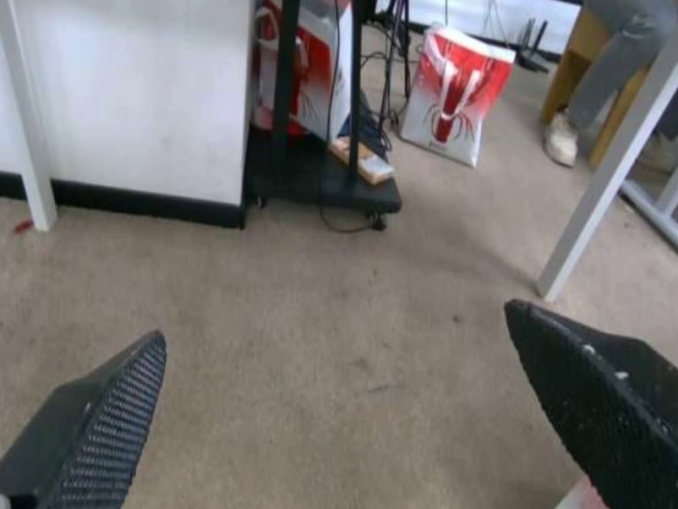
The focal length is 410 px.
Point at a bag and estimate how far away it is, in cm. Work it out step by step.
Location: (463, 72)
Edges: (414, 79), (490, 108)
Size in the image = √((490 − 414)² + (108 − 79)²) = 81 px
Physical size ≈ 26.4 cm
Depth = focal length × physical size ÷ size in the image = 410 × 26.4 ÷ 81 = 133.6 cm
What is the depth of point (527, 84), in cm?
234.6
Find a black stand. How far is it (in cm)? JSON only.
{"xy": [297, 169], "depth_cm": 108.6}
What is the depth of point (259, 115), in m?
1.17
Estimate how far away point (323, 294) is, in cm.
90.9
